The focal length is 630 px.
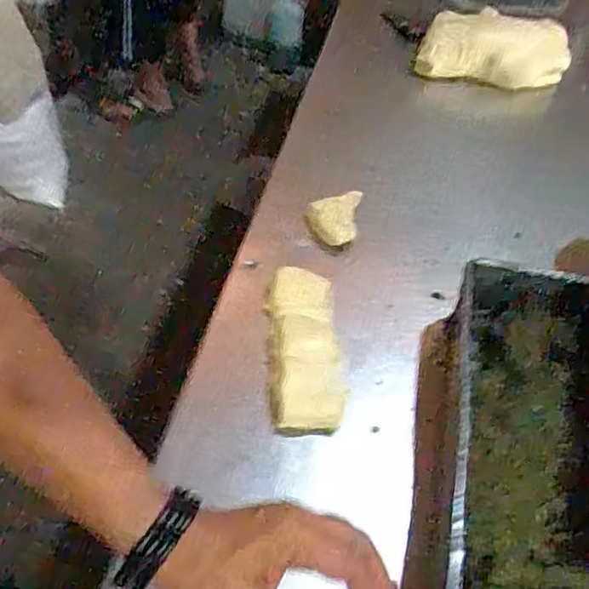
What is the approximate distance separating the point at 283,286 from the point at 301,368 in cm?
9.6

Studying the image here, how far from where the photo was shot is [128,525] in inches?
14.03

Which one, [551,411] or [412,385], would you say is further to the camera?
[412,385]

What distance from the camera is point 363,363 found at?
0.556 meters

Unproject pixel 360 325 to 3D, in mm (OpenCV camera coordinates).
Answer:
(62, 29, 589)

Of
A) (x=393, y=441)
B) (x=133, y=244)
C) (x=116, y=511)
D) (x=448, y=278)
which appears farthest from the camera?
(x=448, y=278)

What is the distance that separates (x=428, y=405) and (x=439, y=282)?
149 millimetres

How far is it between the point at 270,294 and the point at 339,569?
0.301m

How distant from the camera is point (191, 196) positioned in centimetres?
42.2

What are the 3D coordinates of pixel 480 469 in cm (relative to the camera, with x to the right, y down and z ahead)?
(14.3, 13.5, 48.2)

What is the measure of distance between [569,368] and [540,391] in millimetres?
32

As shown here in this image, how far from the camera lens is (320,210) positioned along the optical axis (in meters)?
0.679

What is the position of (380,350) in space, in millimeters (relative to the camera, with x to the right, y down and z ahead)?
(78, 51, 571)

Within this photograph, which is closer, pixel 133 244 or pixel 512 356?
pixel 133 244

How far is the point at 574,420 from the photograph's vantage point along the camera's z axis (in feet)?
1.588

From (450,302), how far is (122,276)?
1.025ft

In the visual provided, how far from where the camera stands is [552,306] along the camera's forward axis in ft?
1.830

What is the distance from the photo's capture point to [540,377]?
1.724 ft

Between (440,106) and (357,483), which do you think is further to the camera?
(440,106)

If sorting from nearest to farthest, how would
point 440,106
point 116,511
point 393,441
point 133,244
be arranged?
point 116,511
point 133,244
point 393,441
point 440,106

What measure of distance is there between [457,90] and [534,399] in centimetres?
57.8

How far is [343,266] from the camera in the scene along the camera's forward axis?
2.136ft

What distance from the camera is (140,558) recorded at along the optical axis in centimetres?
33.0
